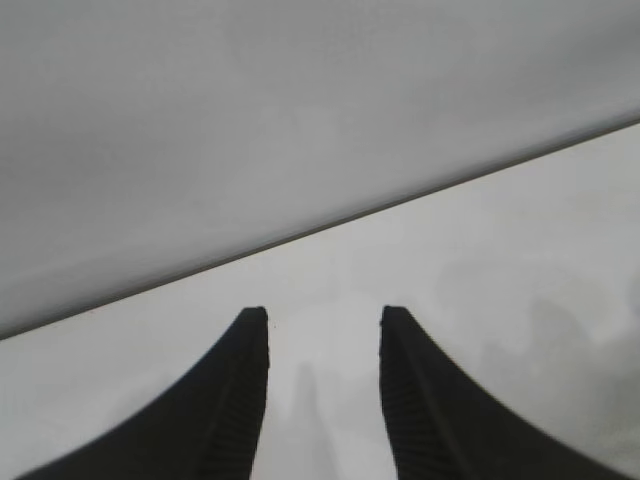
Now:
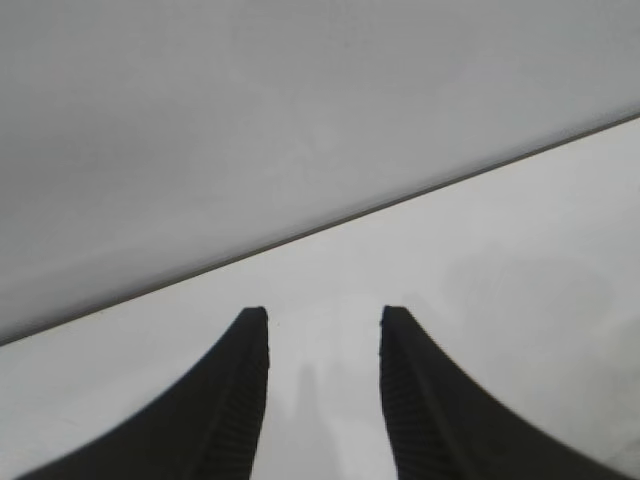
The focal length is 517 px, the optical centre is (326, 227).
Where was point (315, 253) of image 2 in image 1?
[311, 254]
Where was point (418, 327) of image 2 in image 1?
on the gripper
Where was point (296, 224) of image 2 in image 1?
[292, 225]
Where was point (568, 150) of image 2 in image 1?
[566, 154]
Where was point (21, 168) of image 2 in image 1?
out of view
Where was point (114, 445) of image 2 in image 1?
on the gripper
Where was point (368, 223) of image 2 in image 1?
[364, 225]
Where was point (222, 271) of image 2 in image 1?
[217, 271]
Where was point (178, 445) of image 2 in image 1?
on the gripper
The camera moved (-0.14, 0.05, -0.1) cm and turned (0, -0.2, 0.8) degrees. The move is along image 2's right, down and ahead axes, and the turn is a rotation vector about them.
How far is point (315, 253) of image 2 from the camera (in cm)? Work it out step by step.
In image 1: (311, 254)
Lens distortion: small
Without the rotation = (311, 254) rotated by (0, 0.2, -0.8) degrees = (313, 254)
Shift in x = 313 - 315 = -2 px, too small to triangulate
Depth by eye ≈ 31.9 cm
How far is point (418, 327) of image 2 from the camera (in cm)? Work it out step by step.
In image 1: it moves with the camera, so can't triangulate
Depth by eye ≈ 10.9 cm
